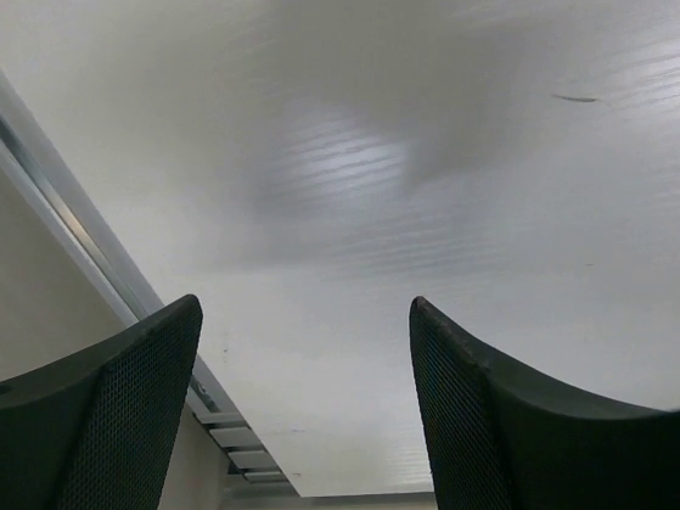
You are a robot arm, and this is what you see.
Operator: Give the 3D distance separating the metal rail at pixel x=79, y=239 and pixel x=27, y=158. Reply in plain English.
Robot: The real-world distance between the metal rail at pixel x=79, y=239 and pixel x=27, y=158 is approximately 43 millimeters.
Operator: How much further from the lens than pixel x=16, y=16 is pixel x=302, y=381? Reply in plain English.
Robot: Pixel x=302, y=381 sits deeper in the scene than pixel x=16, y=16, by 106 millimeters.
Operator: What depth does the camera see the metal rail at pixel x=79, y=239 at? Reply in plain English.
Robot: The estimated depth of the metal rail at pixel x=79, y=239 from the camera is 215 millimeters.
